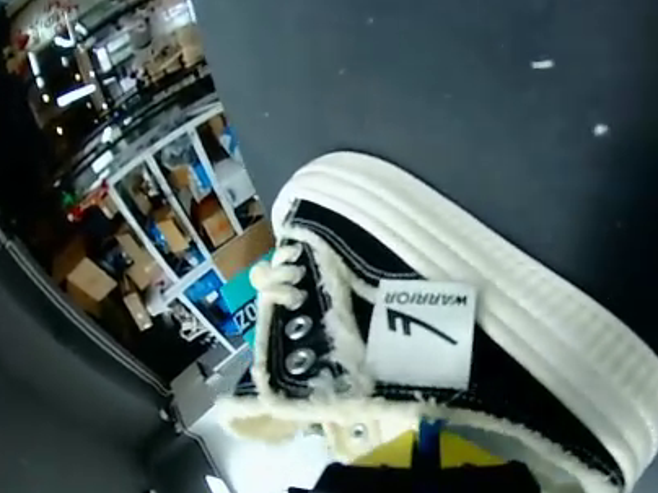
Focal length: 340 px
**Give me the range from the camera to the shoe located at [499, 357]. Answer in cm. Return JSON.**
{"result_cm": 9.3}

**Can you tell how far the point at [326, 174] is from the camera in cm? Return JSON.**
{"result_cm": 18.5}

